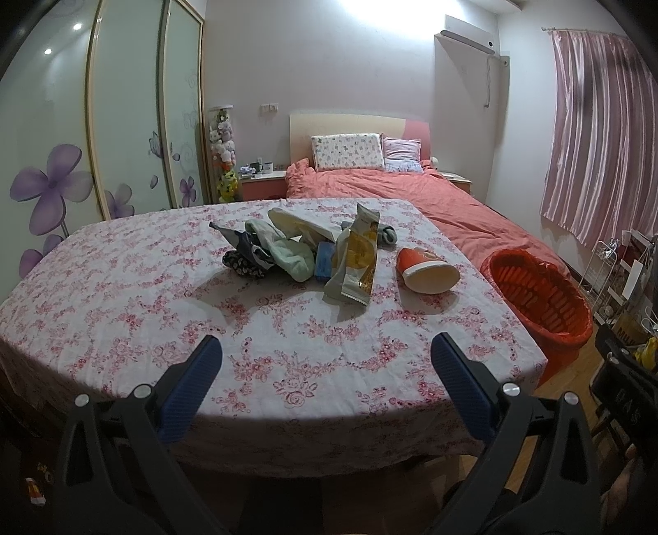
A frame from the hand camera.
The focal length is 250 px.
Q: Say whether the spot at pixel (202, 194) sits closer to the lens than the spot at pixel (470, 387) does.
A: no
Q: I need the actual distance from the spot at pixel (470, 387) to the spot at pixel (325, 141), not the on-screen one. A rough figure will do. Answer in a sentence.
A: I get 234 cm.
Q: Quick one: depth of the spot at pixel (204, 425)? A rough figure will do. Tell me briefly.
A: Somewhere near 18 cm.
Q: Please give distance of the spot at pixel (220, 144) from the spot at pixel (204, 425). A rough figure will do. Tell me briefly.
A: About 235 cm, straight-line.
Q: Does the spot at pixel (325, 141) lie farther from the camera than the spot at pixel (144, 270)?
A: yes
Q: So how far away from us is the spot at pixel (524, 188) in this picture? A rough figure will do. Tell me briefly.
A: Close to 216 cm.
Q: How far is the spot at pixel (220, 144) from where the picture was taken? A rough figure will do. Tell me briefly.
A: 195 cm from the camera.
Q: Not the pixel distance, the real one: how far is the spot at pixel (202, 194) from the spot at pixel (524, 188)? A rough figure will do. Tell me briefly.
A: ~347 cm
